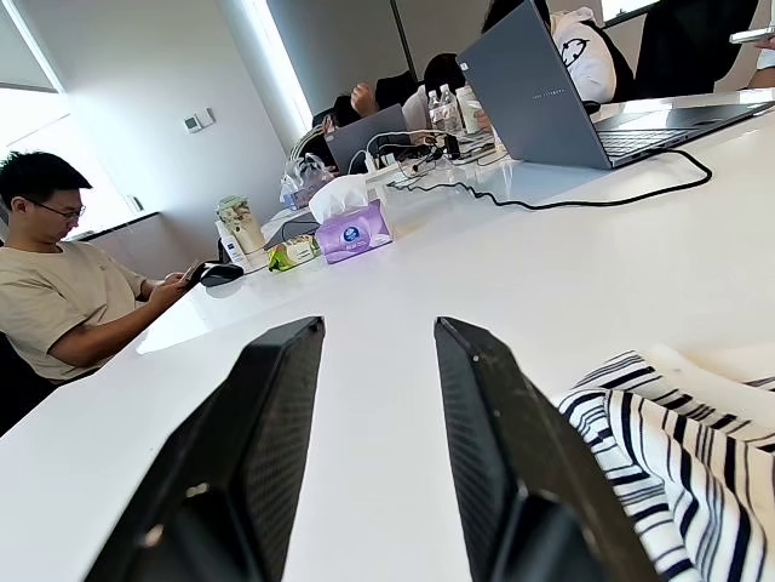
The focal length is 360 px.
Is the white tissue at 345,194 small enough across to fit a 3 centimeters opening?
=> no
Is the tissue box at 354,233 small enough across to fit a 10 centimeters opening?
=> yes
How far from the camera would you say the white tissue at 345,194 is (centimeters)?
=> 61.6
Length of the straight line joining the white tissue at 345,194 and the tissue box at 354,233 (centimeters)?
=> 7.2
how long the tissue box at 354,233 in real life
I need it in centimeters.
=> 11.2
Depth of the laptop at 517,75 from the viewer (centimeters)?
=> 56.2
